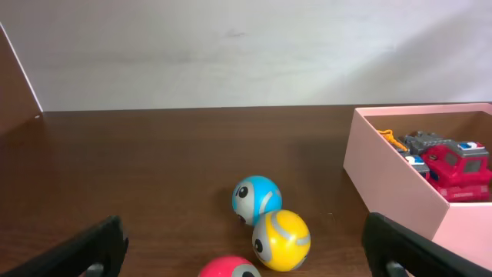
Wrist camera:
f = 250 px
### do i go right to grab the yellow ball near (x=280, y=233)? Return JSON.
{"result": true}

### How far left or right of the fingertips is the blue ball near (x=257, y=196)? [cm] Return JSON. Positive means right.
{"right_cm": 1.2}

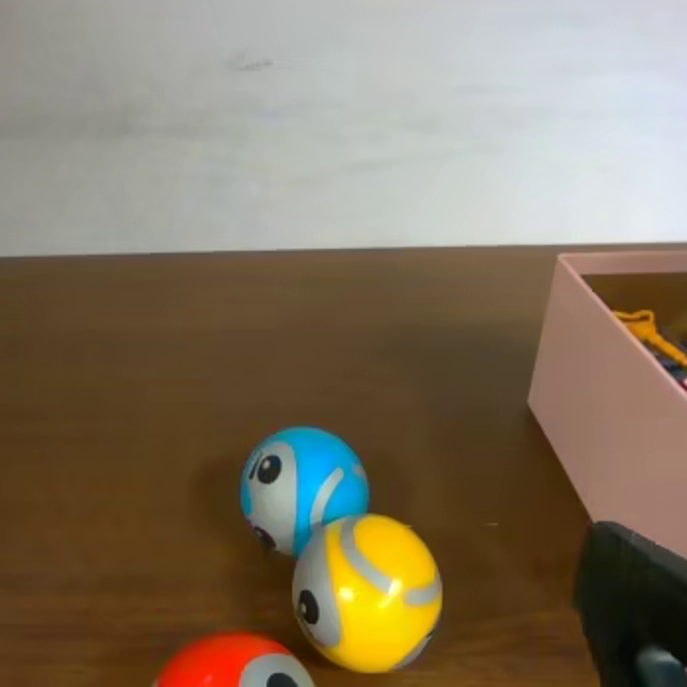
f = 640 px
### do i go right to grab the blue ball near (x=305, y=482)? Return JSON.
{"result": true}

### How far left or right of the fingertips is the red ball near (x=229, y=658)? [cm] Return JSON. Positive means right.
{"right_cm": -1.5}

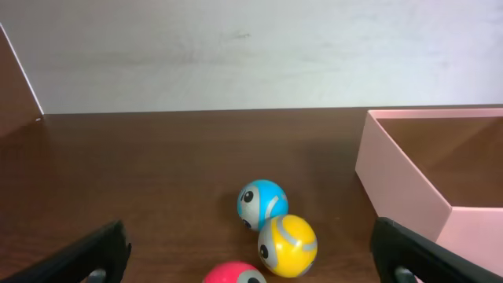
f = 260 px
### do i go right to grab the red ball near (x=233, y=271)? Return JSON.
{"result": false}

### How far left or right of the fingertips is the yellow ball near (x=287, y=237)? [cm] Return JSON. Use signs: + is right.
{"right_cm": 3.2}

